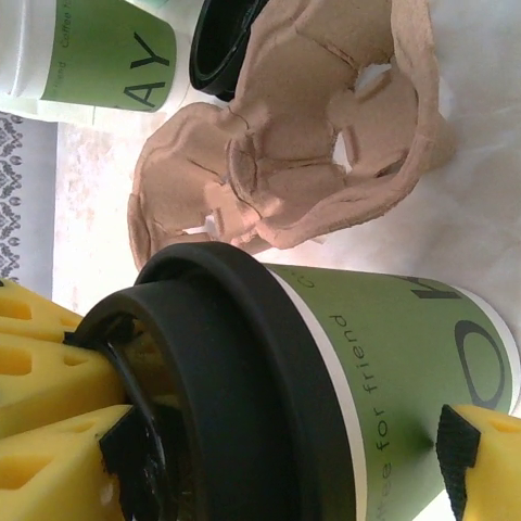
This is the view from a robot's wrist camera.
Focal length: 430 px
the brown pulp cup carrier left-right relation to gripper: left
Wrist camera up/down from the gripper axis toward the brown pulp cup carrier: up
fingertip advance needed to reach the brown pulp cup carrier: 13.2 centimetres
